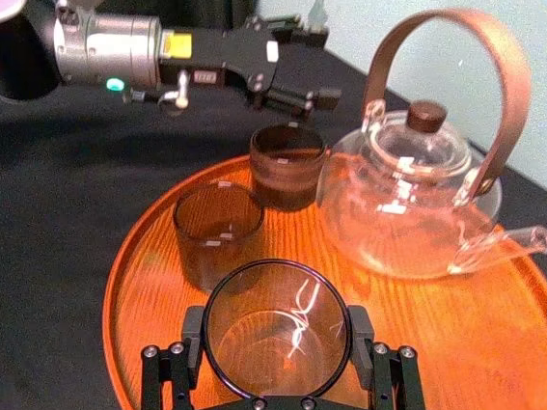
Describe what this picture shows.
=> A gripper holds a transparent cup above an orange-brown tray with two more cups and a clear teapot, while another robot arm reaches in from the upper left.
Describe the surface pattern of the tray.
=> Wood grain lines.
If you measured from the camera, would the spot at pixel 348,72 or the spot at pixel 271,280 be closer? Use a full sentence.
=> The spot at pixel 348,72 and the spot at pixel 271,280 differ in depth, and the closer of them is the spot at pixel 271,280.
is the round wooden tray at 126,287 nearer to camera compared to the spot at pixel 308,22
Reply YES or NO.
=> YES.
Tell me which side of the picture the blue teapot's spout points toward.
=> Right, but the teapot is clear, not blue.
